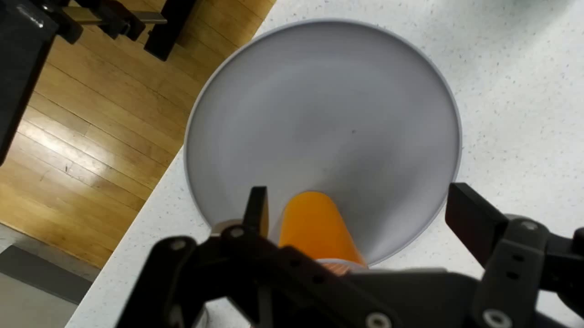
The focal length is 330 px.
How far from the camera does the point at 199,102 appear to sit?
28.9cm

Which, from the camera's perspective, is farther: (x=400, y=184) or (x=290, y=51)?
(x=400, y=184)

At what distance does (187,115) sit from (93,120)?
1.077 feet

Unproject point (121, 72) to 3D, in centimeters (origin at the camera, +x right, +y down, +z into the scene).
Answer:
(-58.3, -29.5, 111.7)

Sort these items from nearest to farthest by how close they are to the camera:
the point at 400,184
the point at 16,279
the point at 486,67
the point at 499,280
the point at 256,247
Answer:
1. the point at 499,280
2. the point at 256,247
3. the point at 486,67
4. the point at 400,184
5. the point at 16,279

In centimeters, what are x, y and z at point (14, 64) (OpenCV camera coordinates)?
(-24.7, -8.5, 29.4)

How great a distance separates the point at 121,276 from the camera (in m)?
0.383

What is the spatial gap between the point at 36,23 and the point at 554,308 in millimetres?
631

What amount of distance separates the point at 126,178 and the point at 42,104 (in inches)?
14.54

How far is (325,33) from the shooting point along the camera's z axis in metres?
0.278

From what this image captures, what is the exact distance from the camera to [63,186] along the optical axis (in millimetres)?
1279

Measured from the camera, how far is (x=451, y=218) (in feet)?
0.513

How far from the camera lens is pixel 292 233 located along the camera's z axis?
0.277m

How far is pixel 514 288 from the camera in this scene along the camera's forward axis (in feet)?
0.255

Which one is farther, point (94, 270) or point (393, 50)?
point (94, 270)

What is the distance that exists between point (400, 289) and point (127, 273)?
14.95 inches

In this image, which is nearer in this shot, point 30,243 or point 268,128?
point 268,128

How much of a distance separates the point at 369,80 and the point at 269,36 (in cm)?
9.8

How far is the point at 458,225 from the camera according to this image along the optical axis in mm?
150

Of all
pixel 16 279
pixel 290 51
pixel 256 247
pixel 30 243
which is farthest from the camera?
pixel 30 243

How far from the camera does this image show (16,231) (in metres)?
1.346

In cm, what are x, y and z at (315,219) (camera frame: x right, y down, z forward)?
(1.7, 5.1, 28.6)

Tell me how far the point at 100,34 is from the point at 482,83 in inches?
45.23
